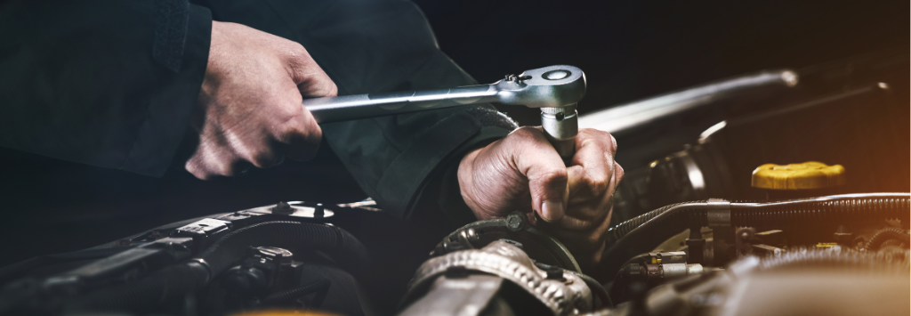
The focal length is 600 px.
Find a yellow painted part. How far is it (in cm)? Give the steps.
Location: (798, 175)
Edges: (753, 176), (843, 174)
Size in pixels = sqrt((843 - 753)**2 + (176 - 174)**2) = 90 px
True size ~ 6.8 cm
Depth = focal length * true size / size in pixels = 600 * 6.8 / 90 = 45.3 cm
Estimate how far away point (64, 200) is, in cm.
48.5
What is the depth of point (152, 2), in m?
0.398
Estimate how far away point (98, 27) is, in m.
0.376
